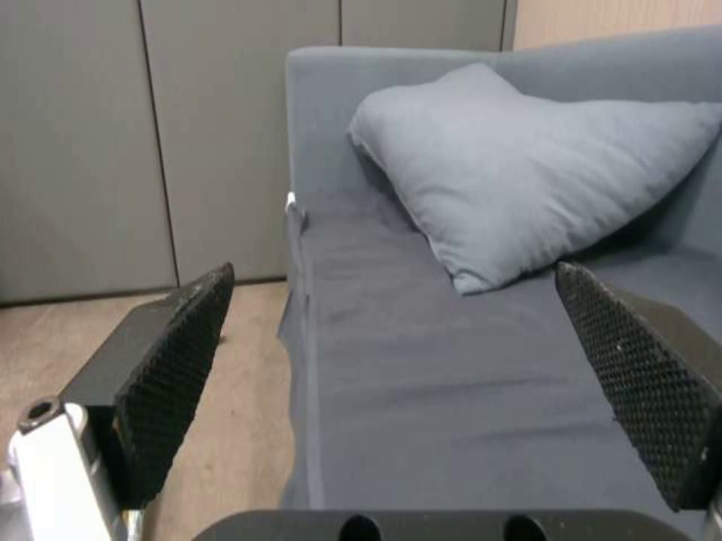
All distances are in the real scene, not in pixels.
Operator: Now find how far point (56, 136) is from point (83, 123).
Robot: Roughly 9.0 centimetres
Operator: Compute the depth of point (655, 427) in camera coordinates.
Robot: Roughly 8.2 centimetres
Operator: From this vantage point, how far off is point (474, 405)?
Robot: Roughly 29.6 centimetres
Operator: what depth is point (83, 123) at
Robot: Roughly 113.4 centimetres
